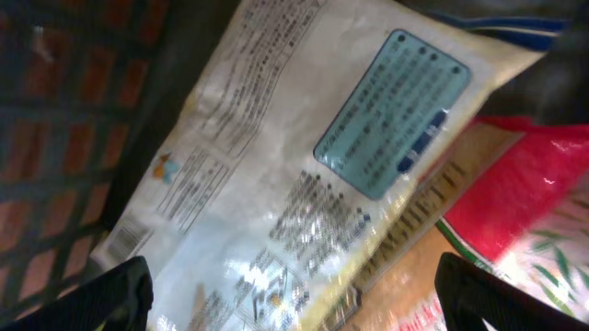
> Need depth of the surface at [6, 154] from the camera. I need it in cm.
14.5 centimetres.
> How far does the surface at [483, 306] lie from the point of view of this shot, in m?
0.066 metres.
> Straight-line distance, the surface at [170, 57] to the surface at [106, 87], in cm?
4.2 centimetres.
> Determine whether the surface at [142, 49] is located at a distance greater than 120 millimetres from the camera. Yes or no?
Yes.
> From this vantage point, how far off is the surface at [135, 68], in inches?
7.1 inches.
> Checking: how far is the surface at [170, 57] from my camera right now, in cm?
18.8 centimetres.
